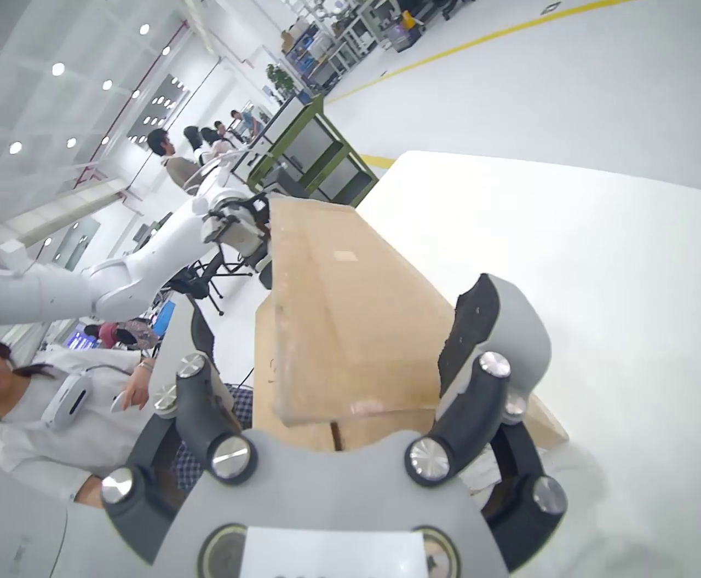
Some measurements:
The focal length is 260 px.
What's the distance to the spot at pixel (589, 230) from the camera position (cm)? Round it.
28
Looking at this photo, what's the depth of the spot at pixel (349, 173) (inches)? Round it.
80
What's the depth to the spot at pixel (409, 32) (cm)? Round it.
362
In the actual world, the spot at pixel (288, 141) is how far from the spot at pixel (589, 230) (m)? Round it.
1.73
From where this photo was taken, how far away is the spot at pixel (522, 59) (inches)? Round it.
64
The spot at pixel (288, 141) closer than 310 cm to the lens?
yes
